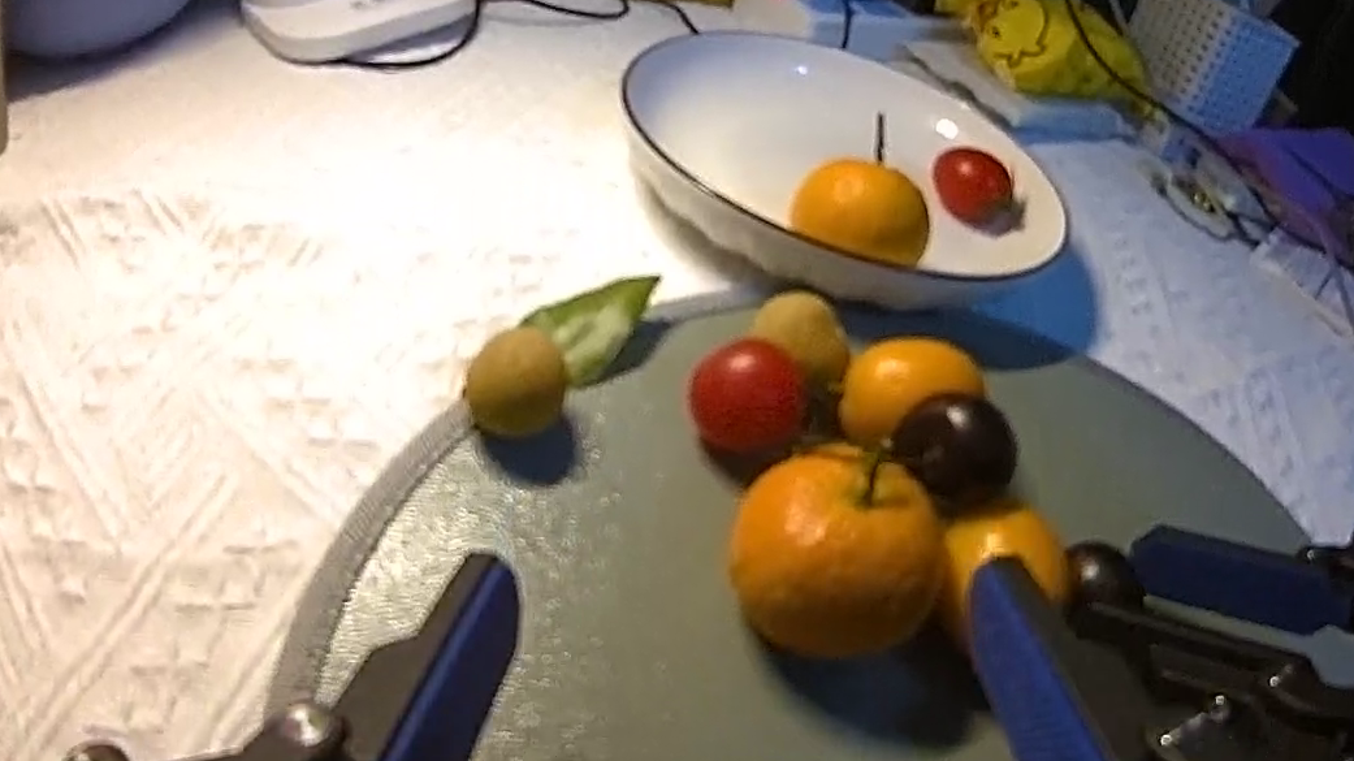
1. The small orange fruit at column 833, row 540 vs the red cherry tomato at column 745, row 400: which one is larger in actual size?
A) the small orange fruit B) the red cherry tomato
A
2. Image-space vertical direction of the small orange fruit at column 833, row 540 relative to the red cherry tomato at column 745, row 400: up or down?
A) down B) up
A
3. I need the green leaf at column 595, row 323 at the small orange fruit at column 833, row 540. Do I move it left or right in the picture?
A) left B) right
B
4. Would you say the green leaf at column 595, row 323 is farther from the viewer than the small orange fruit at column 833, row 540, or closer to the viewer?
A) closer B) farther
B
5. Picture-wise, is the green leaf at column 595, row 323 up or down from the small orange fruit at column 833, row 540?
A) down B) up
B
